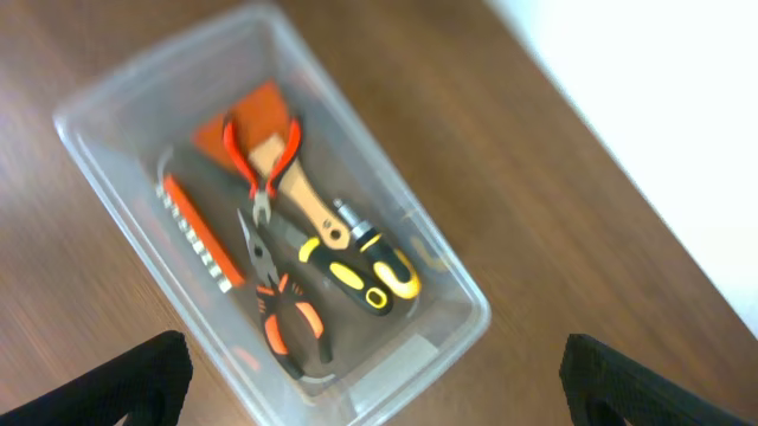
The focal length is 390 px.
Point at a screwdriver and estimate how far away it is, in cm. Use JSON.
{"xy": [393, 268], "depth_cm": 36.4}
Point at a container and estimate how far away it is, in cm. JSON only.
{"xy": [130, 120], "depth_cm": 37.5}
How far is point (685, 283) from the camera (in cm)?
45.0
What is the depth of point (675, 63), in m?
0.345
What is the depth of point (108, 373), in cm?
7.0
